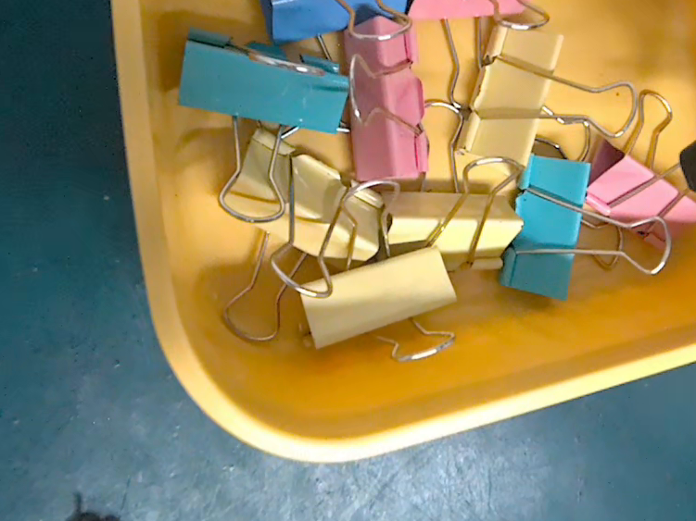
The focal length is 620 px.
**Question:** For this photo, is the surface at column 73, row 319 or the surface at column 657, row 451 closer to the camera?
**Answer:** In this photo, of the surface at column 73, row 319 and the surface at column 657, row 451, the one closer to the camera is the surface at column 73, row 319.

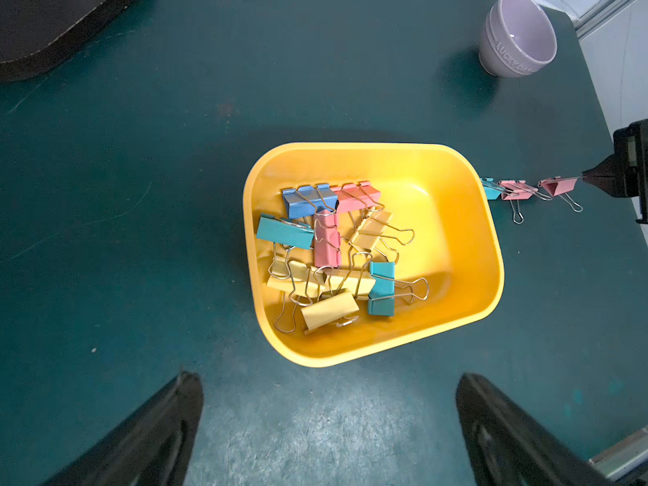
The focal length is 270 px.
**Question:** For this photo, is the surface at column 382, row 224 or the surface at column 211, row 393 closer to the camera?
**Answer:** In this photo, of the surface at column 382, row 224 and the surface at column 211, row 393, the one closer to the camera is the surface at column 211, row 393.

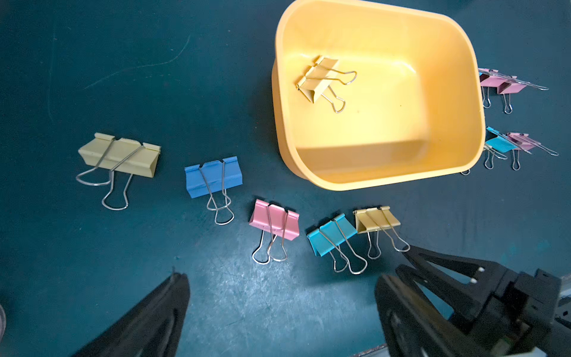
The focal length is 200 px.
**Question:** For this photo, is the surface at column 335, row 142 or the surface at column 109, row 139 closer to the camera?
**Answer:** In this photo, of the surface at column 335, row 142 and the surface at column 109, row 139, the one closer to the camera is the surface at column 109, row 139.

